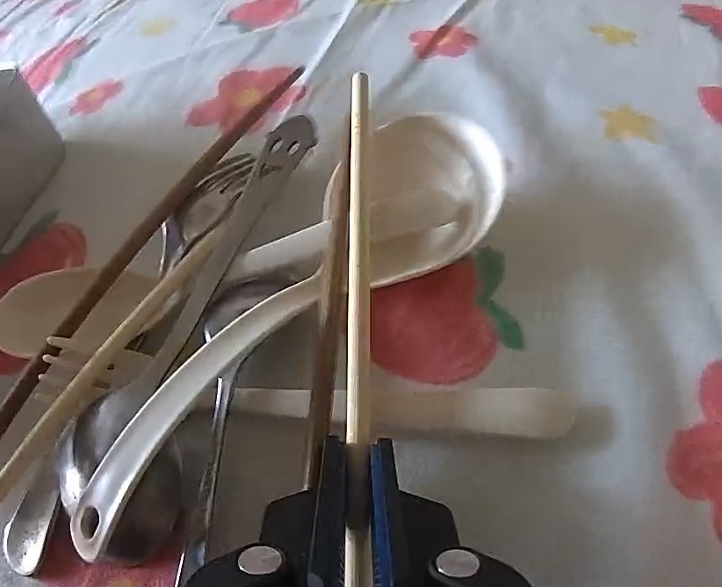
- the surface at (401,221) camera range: 162 mm
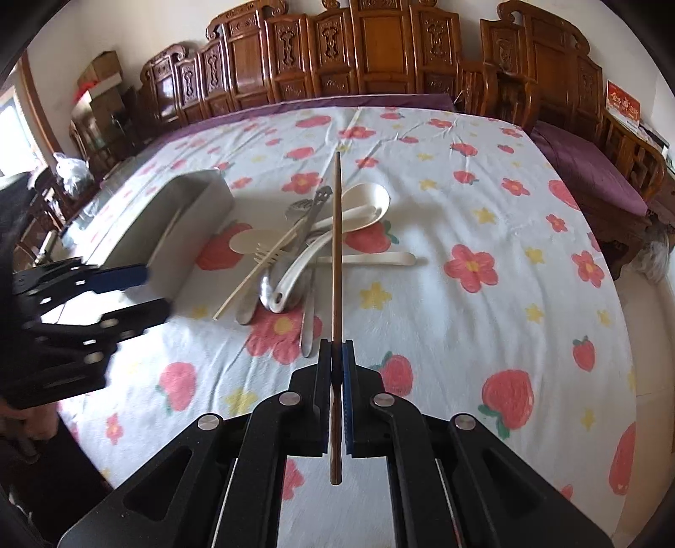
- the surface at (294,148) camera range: 414 mm
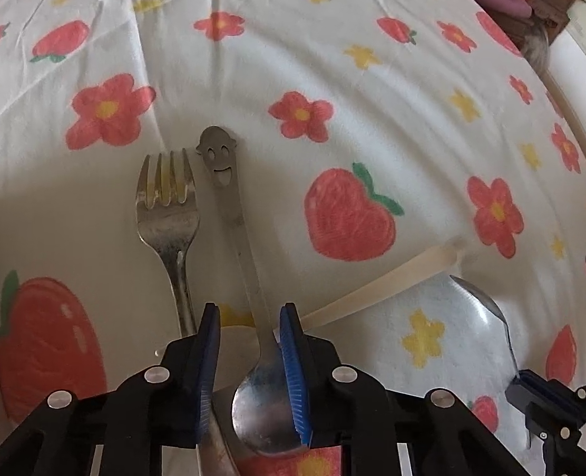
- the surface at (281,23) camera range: 193 mm
